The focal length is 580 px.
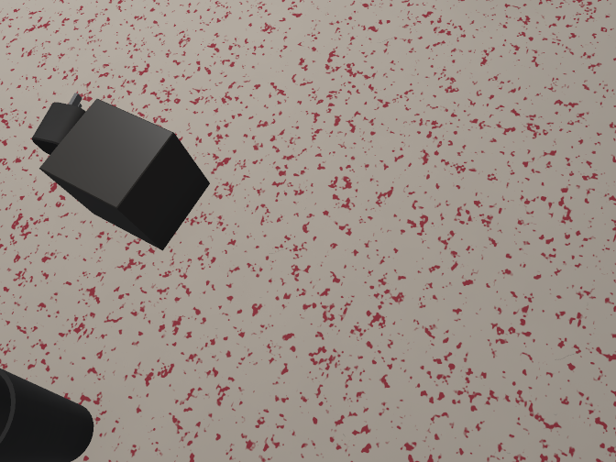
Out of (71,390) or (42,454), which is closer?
(42,454)

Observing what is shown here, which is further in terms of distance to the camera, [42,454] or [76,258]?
[76,258]

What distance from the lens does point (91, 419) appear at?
481 mm

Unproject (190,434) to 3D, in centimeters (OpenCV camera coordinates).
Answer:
(-9.3, 16.0, 46.3)

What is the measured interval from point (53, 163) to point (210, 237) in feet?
0.466

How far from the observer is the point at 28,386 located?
1.341 feet

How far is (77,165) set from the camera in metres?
0.486

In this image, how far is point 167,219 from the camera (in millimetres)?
523

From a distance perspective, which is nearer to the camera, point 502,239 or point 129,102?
point 502,239

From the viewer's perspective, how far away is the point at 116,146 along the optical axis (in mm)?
487

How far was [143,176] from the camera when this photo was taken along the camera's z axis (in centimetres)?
47.2

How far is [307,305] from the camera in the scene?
488 millimetres

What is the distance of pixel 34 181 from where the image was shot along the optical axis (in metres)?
0.601

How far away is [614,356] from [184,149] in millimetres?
384

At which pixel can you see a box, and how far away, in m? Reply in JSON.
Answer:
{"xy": [127, 172], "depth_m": 0.473}

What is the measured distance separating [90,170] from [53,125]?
13.3 centimetres

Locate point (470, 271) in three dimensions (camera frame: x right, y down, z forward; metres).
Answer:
(0.136, 0.034, 0.472)

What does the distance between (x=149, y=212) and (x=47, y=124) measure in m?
0.172
